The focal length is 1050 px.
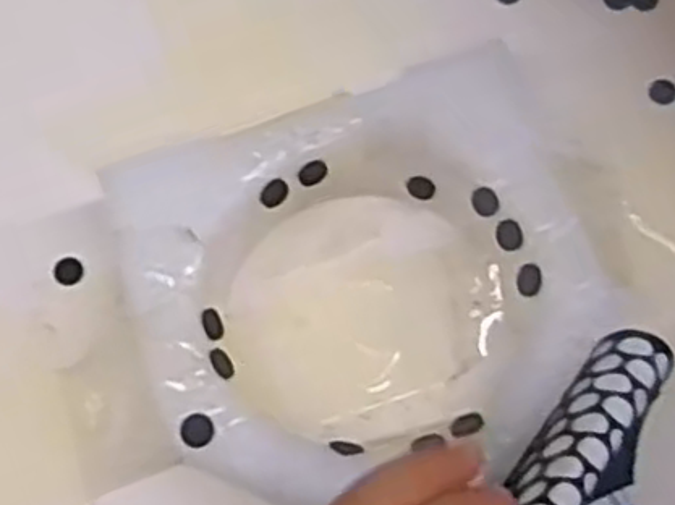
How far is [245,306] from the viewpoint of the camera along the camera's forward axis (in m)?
0.359

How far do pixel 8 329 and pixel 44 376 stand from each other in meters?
0.022

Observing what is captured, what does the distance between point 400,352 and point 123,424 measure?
0.097 m

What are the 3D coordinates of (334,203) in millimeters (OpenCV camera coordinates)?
(-1, -18, 377)

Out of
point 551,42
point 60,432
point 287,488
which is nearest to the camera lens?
point 287,488

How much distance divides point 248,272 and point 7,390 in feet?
0.299

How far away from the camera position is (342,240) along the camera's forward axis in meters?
0.373

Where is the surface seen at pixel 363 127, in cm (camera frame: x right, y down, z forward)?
(0.9, -4.2, 34.9)

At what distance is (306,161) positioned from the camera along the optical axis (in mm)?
348

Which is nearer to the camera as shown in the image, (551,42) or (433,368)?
(433,368)

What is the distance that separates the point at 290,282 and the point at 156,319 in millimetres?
58

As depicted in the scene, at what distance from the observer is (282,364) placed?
0.356m

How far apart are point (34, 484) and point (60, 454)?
0.013 metres

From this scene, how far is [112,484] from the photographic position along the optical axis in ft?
1.112

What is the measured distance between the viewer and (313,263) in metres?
0.369

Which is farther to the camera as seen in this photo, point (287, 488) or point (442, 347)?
point (442, 347)

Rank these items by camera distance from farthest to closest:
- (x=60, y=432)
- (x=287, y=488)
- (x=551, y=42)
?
(x=551, y=42) > (x=60, y=432) > (x=287, y=488)

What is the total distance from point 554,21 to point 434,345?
0.463 feet

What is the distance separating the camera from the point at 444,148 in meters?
0.349

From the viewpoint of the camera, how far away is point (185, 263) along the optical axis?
0.330 metres

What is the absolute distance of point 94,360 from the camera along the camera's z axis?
1.157ft

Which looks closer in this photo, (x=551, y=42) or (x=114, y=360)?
(x=114, y=360)

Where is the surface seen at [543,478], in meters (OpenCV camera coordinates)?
(0.051, 0.056, 0.265)
